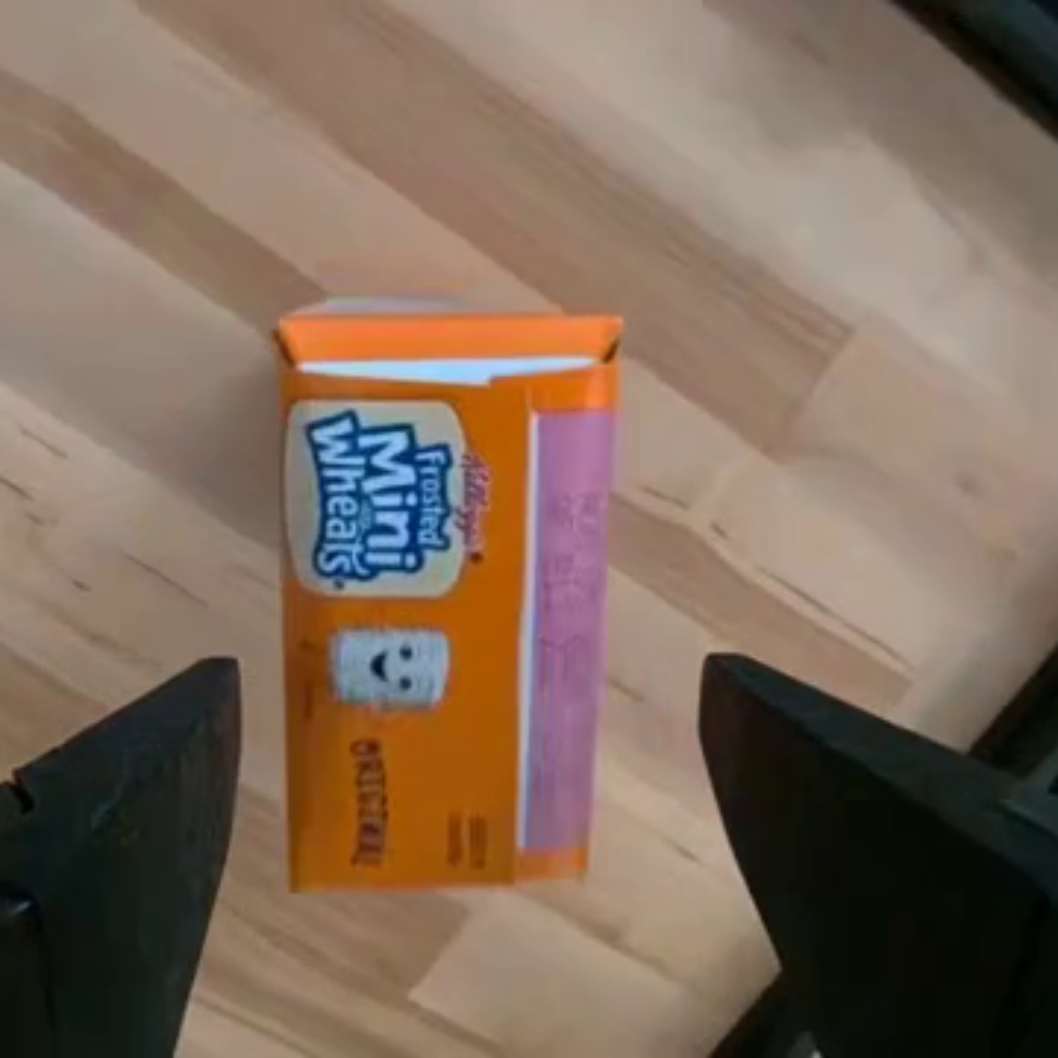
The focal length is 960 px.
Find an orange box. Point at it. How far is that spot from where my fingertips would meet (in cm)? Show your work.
Where the fingertips would meet: at (485, 693), depth ≈ 10.9 cm
Orange box: at (442, 601), depth ≈ 11.2 cm
Forward = object depth − fingertip depth = 11.2 − 10.9 = 0.3 cm
Right of the fingertips ≈ -0.5 cm
Down from the fingertips ≈ -1.0 cm
Total distance = √(forward² + right² + down²) = √(0.3² + (-0.5)² + (-1.0)²) = 1.2 cm
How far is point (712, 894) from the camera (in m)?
0.271
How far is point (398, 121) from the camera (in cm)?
21.8
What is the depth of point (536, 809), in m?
0.119
